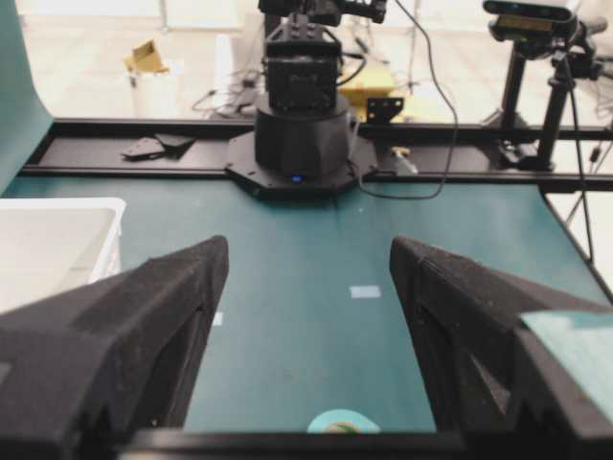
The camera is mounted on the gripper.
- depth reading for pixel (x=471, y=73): 377.0 centimetres
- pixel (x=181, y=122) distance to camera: 93.5 centimetres
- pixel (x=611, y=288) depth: 61.4 centimetres
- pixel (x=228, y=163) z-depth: 81.9 centimetres
